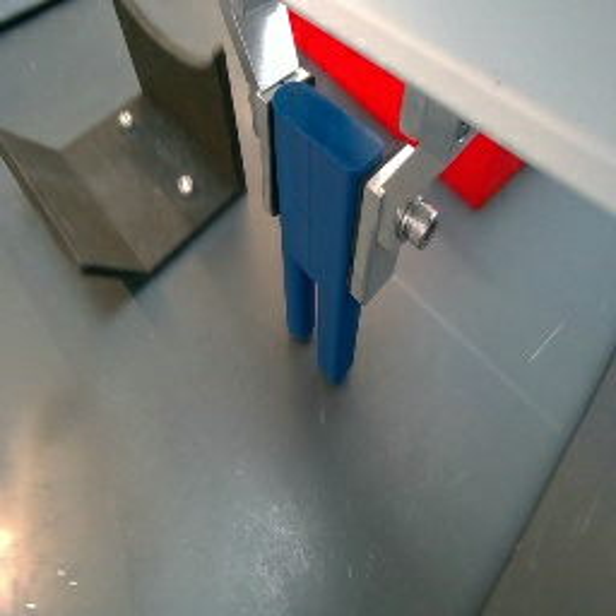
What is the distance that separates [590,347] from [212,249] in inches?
8.47

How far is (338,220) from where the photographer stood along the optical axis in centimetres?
12.1

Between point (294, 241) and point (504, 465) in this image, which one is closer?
point (294, 241)

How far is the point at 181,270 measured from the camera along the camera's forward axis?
22.8 cm

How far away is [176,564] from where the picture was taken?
0.163 metres

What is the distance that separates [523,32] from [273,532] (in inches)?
6.26

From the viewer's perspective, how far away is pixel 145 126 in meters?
0.274

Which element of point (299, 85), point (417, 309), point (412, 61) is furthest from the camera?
point (417, 309)

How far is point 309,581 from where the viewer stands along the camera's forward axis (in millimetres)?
158

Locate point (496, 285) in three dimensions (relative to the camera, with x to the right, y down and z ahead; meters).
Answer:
(0.112, -0.011, 0.215)

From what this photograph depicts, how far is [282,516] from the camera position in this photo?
0.555 ft

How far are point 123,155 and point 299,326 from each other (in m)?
0.166

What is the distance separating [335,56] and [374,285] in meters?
0.207

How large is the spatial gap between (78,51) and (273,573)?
363 mm

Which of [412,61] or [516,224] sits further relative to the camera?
[516,224]

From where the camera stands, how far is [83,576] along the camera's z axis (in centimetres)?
16.2

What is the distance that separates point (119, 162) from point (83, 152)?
0.100 feet

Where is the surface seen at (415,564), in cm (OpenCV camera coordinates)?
(4.8, 8.1, 15.9)

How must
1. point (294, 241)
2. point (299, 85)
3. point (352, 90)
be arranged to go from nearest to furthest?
point (299, 85) → point (294, 241) → point (352, 90)

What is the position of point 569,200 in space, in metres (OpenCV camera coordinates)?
(0.172, -0.053, 0.239)

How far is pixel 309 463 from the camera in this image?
0.178 m

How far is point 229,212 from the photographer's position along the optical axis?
246mm

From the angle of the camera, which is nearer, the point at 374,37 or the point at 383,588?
the point at 374,37
